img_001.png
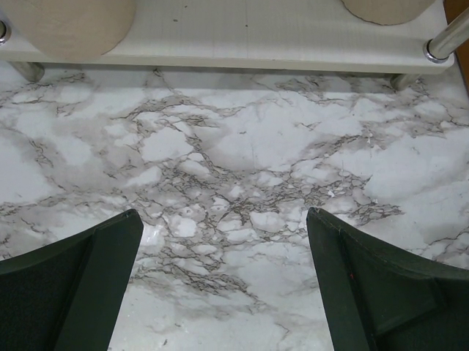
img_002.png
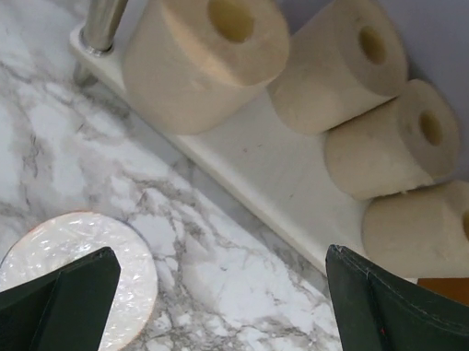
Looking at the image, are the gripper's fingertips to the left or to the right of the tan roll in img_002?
left
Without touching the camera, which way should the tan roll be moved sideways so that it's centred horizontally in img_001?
right
